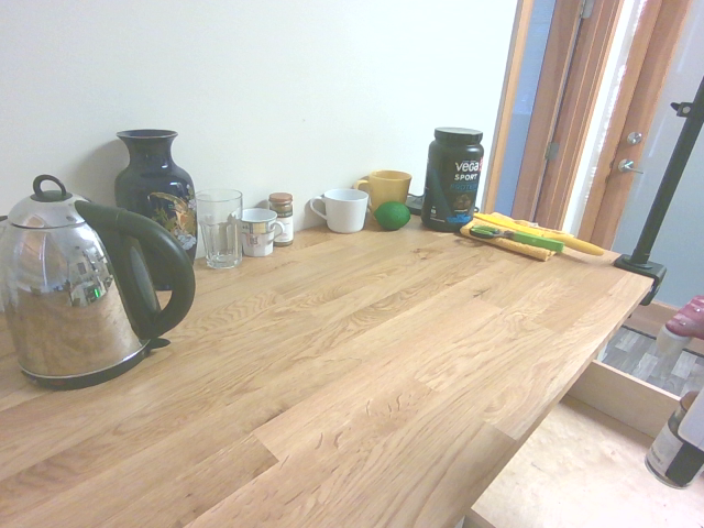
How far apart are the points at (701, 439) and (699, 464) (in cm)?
10.2
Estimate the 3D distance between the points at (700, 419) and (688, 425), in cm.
1.2
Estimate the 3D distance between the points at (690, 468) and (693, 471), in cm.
0.4
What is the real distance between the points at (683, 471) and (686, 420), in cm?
12.7
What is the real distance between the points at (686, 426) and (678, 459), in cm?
11.3
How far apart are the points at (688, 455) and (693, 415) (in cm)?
11.2
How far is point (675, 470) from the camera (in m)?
0.462
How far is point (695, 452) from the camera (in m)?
0.437
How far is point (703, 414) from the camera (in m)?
0.367
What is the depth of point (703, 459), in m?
0.433
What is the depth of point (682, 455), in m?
0.450
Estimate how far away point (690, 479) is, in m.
0.453
